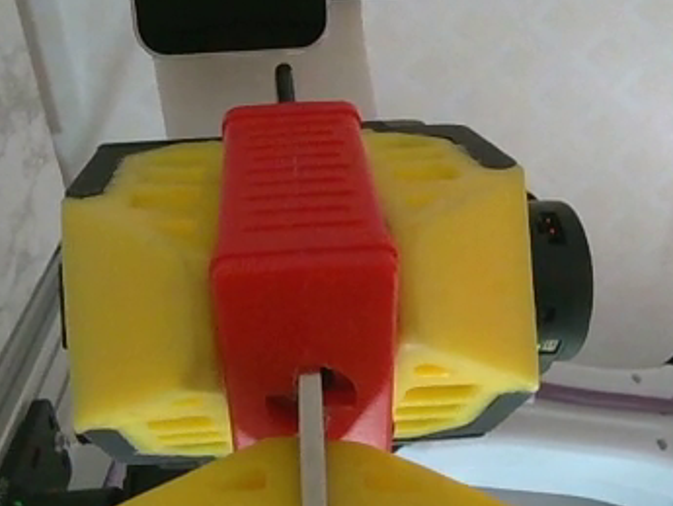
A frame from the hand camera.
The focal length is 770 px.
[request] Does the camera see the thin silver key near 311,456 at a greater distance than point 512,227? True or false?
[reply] false
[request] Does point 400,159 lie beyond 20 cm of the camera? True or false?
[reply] false
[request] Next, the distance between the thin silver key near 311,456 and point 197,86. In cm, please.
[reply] It's about 12 cm.
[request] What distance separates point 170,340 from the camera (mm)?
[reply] About 92 mm.
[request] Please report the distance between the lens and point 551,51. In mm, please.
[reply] It's roughly 637 mm from the lens.
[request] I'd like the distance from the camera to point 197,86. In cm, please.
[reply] The camera is 17 cm from point 197,86.
